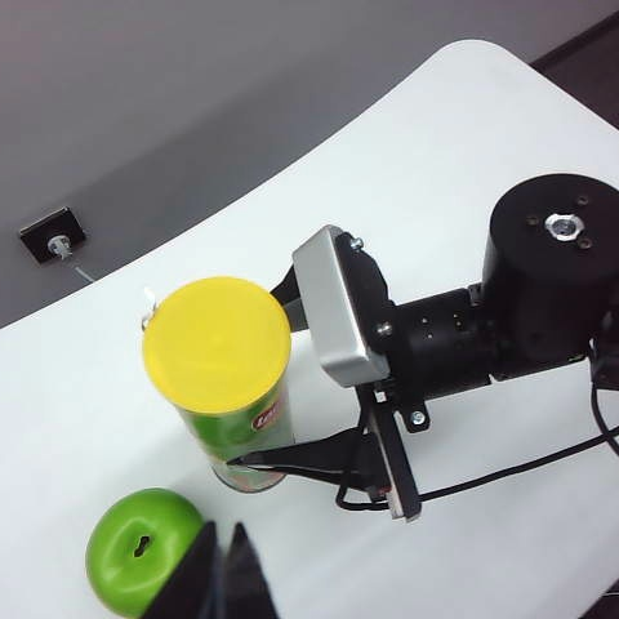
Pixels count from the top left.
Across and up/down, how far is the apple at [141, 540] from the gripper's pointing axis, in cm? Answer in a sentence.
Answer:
In the tool frame, pointing the fingers straight at the apple at [141, 540] calls for a shift of 7.8 centimeters left and 22.3 centimeters down.
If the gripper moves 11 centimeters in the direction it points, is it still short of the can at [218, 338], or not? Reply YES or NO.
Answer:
YES
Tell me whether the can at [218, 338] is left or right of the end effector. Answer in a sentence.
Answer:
In the photo, the can at [218, 338] is found to the left of the gripper.
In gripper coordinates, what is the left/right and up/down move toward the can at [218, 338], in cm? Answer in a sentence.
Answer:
The in-plane displacement from the gripper axis to the can at [218, 338] amounts to 2.1 centimeters left and 6.6 centimeters down.
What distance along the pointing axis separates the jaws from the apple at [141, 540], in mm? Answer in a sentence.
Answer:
The forward distance from the fingertips along the approach axis to the apple at [141, 540] is 185 millimeters.
